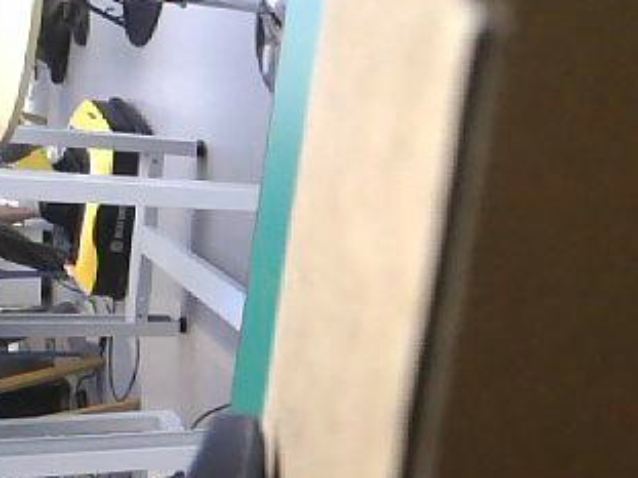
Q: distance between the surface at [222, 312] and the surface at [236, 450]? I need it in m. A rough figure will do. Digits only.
2.7
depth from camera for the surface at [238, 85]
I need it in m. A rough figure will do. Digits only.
3.1
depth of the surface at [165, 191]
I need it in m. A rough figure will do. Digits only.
2.2
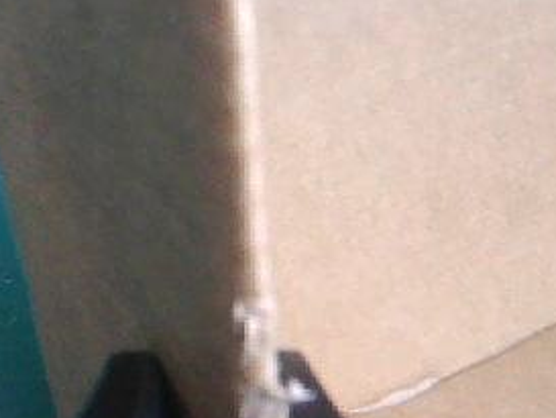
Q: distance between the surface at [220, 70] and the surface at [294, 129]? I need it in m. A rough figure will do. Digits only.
0.1
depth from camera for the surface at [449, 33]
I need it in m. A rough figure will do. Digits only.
0.2
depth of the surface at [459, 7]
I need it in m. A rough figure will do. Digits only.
0.2
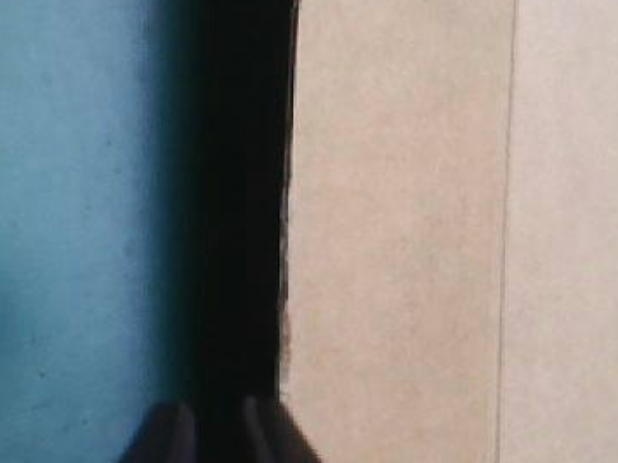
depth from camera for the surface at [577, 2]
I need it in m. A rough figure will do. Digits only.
0.3
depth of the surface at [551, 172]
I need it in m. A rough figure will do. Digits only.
0.3
